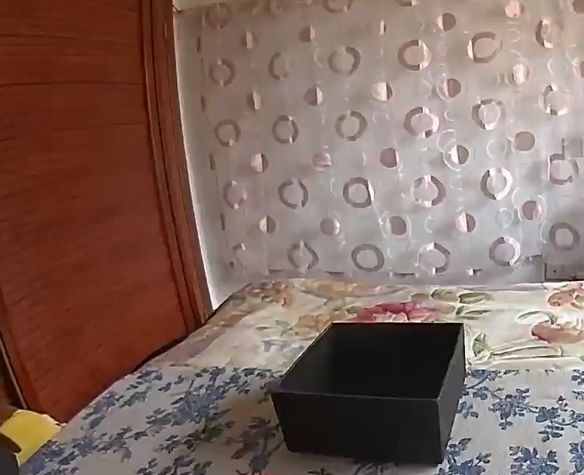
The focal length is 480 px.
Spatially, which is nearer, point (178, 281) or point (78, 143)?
point (78, 143)

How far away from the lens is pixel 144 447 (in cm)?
40.1

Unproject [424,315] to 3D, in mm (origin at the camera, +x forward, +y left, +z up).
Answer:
(1299, -374, -217)

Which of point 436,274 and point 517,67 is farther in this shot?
point 436,274

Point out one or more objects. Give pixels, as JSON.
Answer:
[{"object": "open black box", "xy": [371, 390]}]

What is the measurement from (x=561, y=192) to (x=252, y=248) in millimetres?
1549

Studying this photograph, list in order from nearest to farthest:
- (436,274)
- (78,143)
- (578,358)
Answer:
1. (578,358)
2. (78,143)
3. (436,274)

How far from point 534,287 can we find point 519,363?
0.472 meters

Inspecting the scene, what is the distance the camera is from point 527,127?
191.7 centimetres

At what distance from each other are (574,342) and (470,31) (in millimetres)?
1535

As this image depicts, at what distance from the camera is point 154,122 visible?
1458 millimetres

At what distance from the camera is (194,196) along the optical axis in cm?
257.8

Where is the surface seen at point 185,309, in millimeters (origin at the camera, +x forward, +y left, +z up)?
(1558, 358, -222)

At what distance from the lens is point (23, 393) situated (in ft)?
2.960

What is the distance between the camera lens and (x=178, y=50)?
2.441 m

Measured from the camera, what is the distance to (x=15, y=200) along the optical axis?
3.149ft

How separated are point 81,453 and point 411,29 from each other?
2.111 m

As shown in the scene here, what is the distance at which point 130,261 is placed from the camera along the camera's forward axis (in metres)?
1.334
